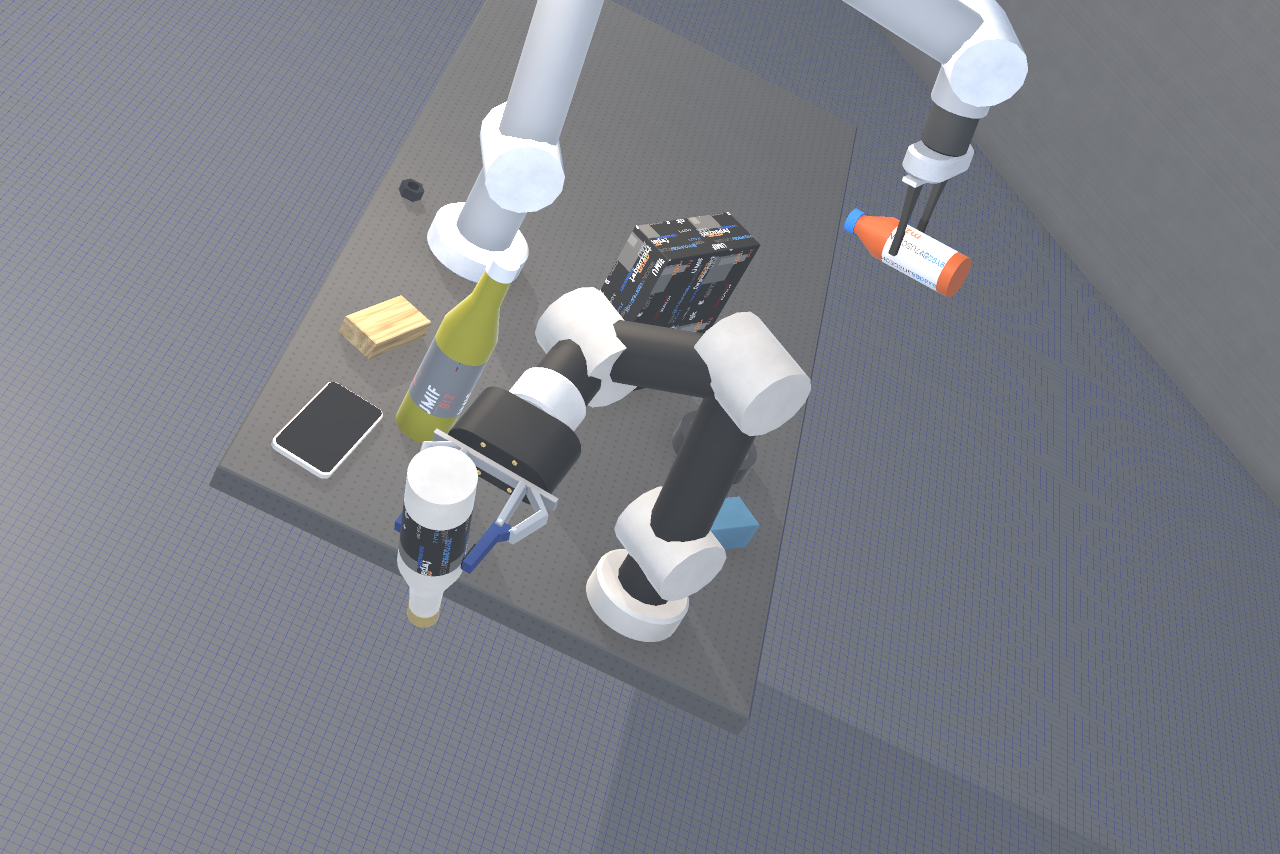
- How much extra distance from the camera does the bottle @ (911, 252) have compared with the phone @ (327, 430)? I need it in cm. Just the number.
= 41
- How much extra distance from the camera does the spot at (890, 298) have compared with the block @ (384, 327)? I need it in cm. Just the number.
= 220
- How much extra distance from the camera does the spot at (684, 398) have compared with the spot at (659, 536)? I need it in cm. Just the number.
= 42
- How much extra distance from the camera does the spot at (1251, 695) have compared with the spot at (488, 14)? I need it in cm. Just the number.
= 97
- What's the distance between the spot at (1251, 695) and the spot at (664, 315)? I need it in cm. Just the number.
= 205
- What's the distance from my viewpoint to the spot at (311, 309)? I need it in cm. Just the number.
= 234
